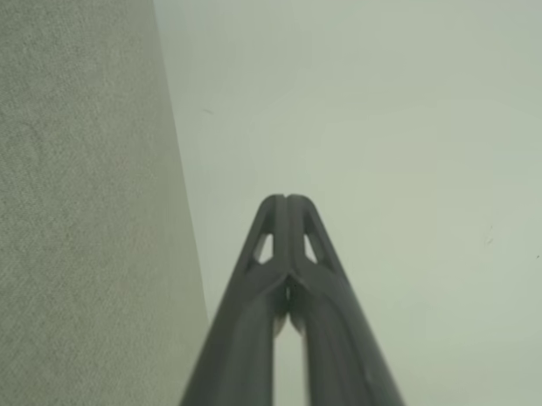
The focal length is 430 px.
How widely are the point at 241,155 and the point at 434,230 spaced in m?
0.319

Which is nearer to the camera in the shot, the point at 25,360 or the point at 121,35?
the point at 25,360

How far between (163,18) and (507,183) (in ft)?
1.746

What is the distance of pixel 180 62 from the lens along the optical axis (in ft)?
1.947

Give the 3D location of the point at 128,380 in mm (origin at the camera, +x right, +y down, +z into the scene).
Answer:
(-107, 134, 318)

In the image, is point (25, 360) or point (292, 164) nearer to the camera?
point (25, 360)

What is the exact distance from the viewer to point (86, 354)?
0.838 feet

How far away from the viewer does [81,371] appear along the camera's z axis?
0.251 meters

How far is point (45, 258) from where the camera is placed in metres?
0.211

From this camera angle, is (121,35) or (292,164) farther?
(292,164)

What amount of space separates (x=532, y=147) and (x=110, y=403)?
587 mm

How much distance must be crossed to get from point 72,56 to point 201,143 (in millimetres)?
429

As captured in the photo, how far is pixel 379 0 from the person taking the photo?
0.524 metres

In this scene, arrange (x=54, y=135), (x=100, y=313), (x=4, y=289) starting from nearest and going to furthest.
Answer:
(x=4, y=289), (x=54, y=135), (x=100, y=313)

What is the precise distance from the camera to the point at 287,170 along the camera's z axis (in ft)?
2.171

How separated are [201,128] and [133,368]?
400mm

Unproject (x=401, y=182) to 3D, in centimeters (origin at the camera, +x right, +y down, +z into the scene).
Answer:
(19.1, -3.0, 61.8)

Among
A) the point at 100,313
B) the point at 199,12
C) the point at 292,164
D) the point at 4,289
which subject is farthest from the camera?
the point at 292,164

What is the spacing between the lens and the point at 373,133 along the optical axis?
599 millimetres

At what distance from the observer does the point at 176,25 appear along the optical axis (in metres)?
0.568

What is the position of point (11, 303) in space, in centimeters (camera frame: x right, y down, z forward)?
(-11.6, 4.5, 18.8)

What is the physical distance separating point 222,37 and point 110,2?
0.313m

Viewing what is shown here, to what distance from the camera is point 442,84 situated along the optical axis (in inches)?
21.43
